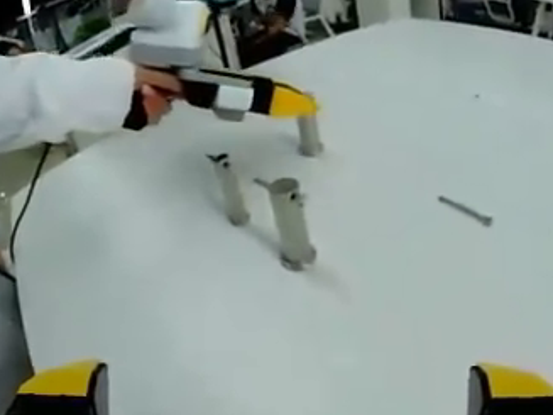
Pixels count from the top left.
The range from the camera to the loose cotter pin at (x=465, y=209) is 263 mm.
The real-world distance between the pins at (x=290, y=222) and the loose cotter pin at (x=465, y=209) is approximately 150 mm.
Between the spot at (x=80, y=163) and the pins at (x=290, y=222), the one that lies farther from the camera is the spot at (x=80, y=163).
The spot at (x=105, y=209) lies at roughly 380 mm from the camera.
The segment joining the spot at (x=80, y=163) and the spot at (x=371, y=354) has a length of 522 mm.
